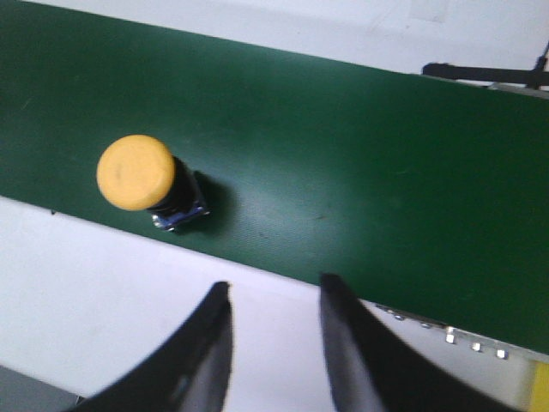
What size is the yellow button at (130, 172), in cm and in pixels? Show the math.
Actual size ≈ 3.7 cm
Edges: (97, 172), (174, 172)
Apparent size = 174 - 97 = 77 px
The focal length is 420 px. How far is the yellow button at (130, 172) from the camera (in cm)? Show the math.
Distance from the camera = focal length * actual size / apparent size = 420 * 3.7 / 77 = 20.2 cm
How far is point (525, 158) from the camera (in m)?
0.255
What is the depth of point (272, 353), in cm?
31.3
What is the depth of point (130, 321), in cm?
32.7
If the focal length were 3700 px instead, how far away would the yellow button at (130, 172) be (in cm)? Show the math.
Distance from the camera = focal length * actual size / apparent size = 3700 * 3.7 / 77 = 177.8 cm
